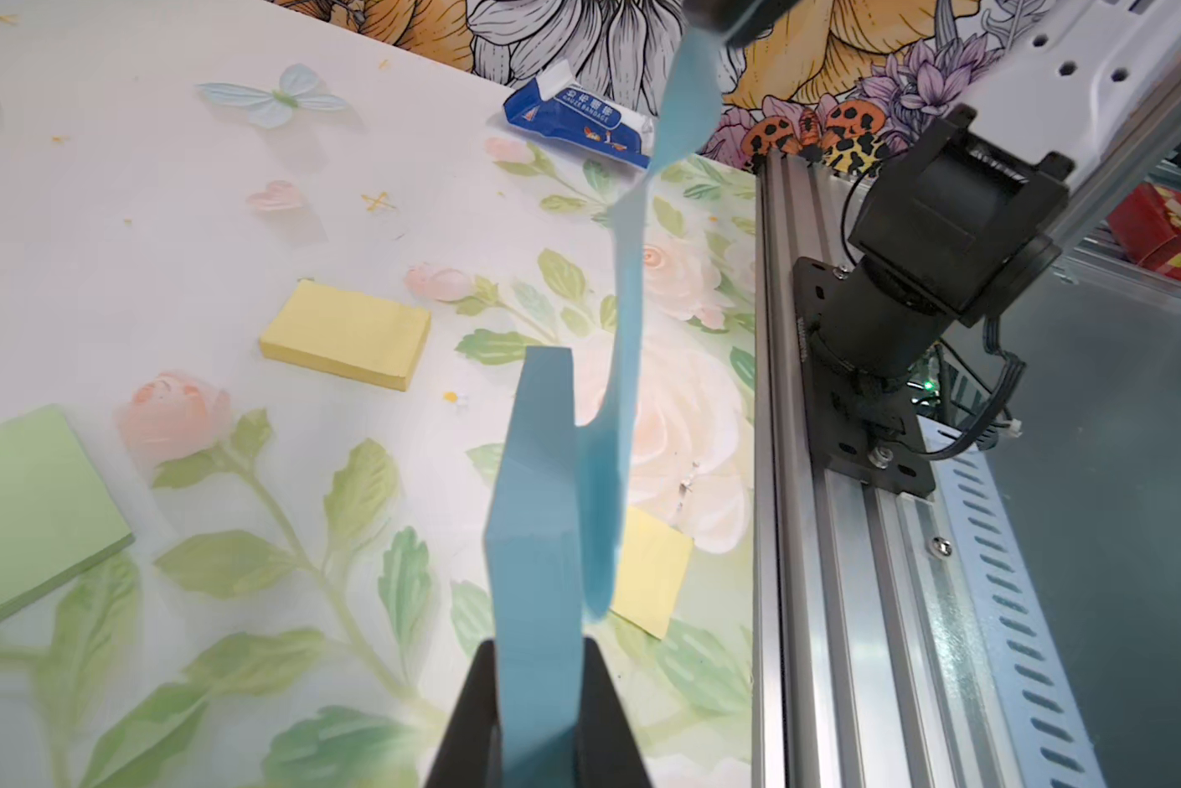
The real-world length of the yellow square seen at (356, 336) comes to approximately 7.9 cm.
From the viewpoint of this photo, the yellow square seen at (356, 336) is 30.8 cm away.
